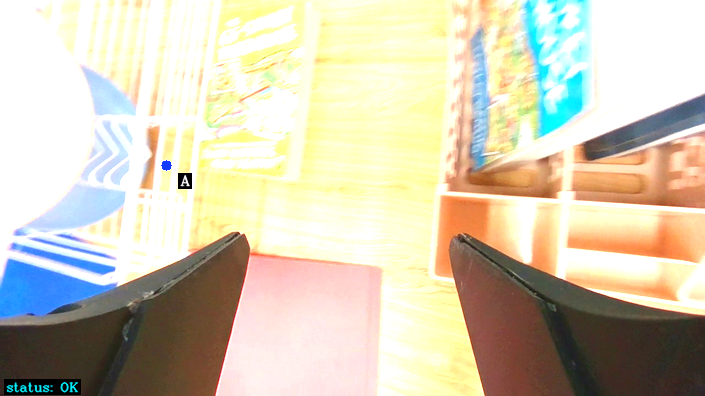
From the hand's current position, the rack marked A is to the left.
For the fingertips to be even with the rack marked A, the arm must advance 10.1 inches.
